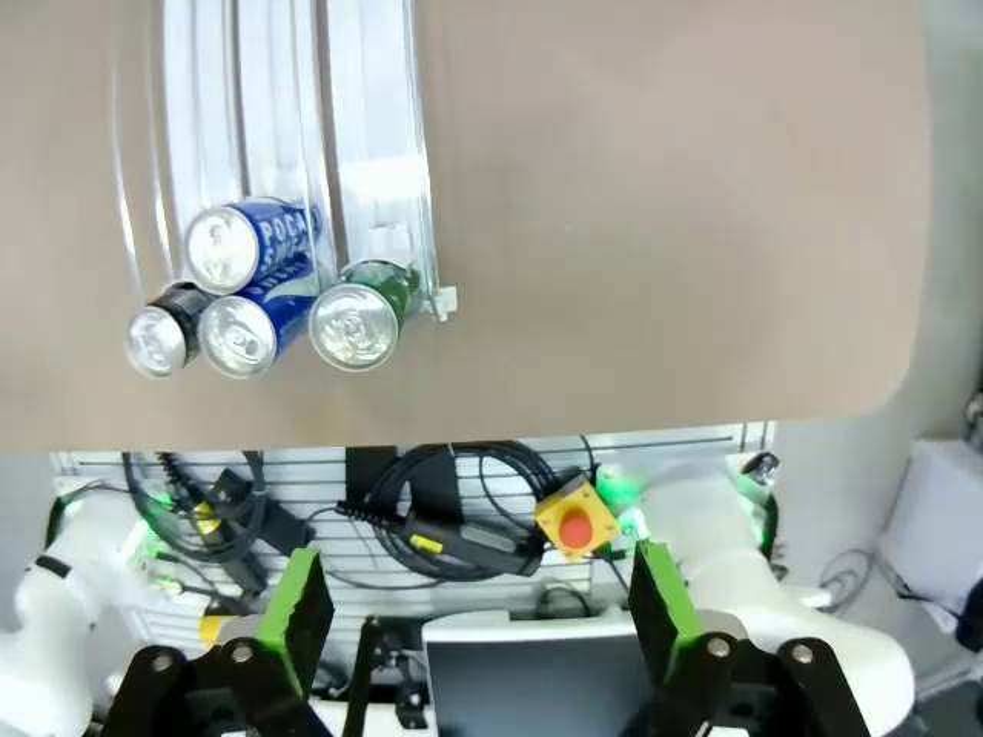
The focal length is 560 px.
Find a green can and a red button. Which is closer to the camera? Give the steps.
Green can: at (360, 315), depth ≈ 30.6 cm
Red button: at (575, 525), depth ≈ 59.0 cm
Compare the depths: 30.6 < 59.0
Closer: green can
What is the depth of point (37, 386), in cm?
47.7
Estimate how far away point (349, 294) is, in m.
0.302
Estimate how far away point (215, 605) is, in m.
0.748
